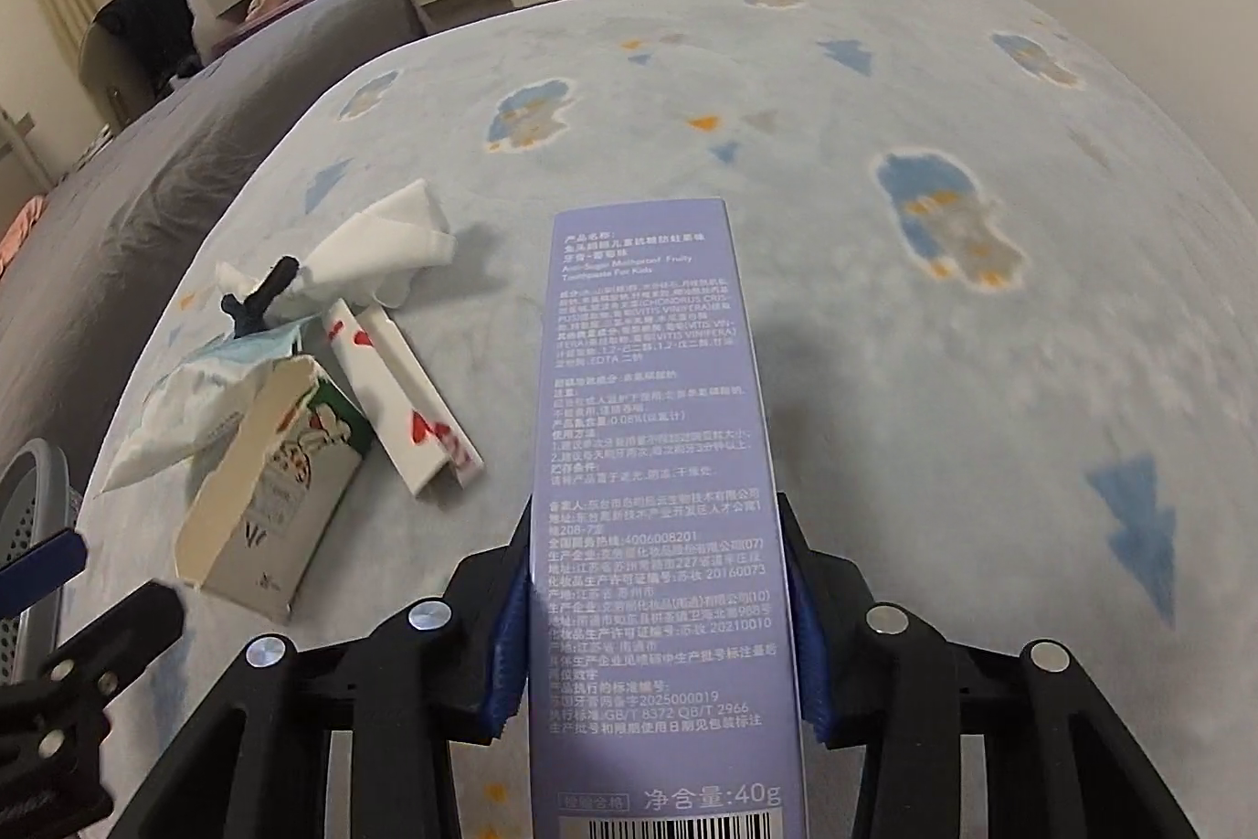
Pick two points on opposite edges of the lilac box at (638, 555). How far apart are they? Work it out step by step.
True size ≈ 4.2 cm
Edges: (532, 561), (781, 549)
Size in the image = √((781 - 532)² + (561 - 549)²) = 249 px
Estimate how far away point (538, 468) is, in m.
0.100
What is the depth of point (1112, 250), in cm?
17.6
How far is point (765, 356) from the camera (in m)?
0.176
